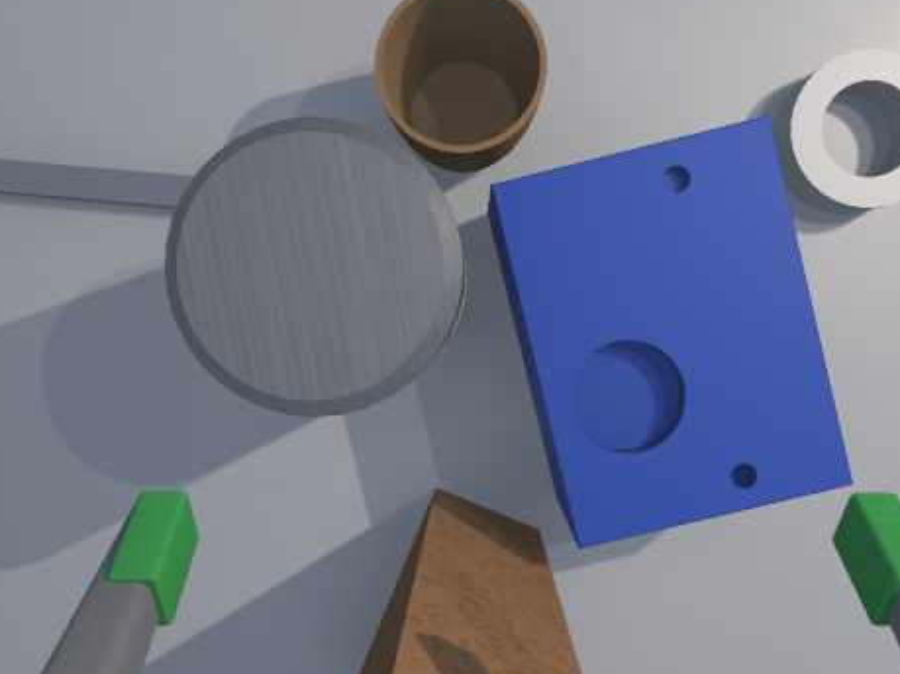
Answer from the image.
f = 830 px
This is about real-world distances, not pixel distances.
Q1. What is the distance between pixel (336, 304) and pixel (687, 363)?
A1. 10.7 centimeters

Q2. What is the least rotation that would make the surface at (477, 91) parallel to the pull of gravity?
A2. 90 deg

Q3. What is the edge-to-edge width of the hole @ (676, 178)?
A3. 0.8 centimeters

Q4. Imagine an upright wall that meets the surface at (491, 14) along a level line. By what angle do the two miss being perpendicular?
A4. 88 deg

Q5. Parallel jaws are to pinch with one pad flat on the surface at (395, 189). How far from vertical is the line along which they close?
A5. 0 deg

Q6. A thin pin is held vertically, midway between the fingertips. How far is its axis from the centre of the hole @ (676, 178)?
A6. 8.2 centimeters

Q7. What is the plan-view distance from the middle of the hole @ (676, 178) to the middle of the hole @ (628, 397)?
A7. 6.2 centimeters

